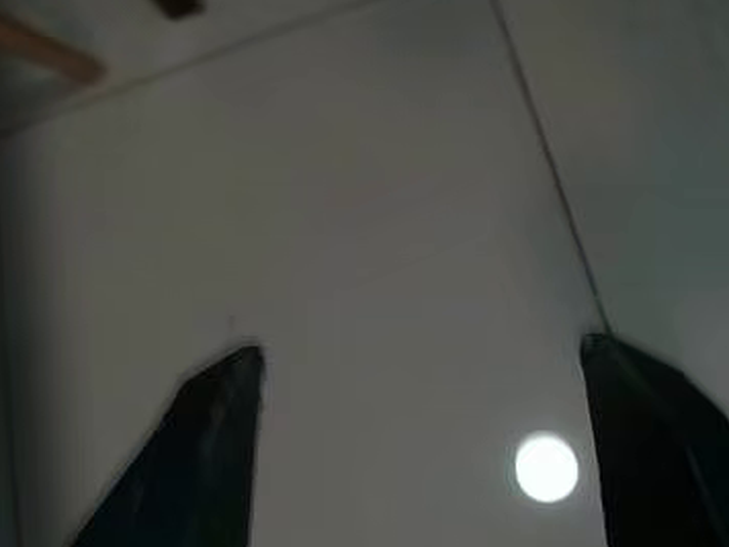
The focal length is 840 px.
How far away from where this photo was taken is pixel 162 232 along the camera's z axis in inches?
31.56

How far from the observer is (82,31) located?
89.3 centimetres

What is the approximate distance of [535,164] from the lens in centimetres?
72.1

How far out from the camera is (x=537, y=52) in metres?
0.757

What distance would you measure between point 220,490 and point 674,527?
4.5 centimetres

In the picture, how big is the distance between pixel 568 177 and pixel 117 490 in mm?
669

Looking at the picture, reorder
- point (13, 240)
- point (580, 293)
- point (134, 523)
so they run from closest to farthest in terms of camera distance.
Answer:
1. point (134, 523)
2. point (580, 293)
3. point (13, 240)

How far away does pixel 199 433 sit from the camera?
0.283ft

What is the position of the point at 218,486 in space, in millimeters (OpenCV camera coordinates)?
(-15, 21, 83)

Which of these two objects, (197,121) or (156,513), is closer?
(156,513)

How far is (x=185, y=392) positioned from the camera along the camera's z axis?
93mm

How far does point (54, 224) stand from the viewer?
834 millimetres

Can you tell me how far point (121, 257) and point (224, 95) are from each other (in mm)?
189

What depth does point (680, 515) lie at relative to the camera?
0.261 feet

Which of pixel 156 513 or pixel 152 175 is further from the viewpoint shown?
pixel 152 175

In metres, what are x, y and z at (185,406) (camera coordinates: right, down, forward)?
(-0.019, 0.014, 0.090)

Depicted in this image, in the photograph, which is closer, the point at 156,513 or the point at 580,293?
the point at 156,513

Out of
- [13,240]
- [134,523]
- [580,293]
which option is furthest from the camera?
[13,240]

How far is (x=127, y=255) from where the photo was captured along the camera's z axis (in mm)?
805

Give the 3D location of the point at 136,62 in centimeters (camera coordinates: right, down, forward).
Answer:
(-23.8, -22.1, 86.4)

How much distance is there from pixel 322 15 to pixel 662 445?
0.795 meters
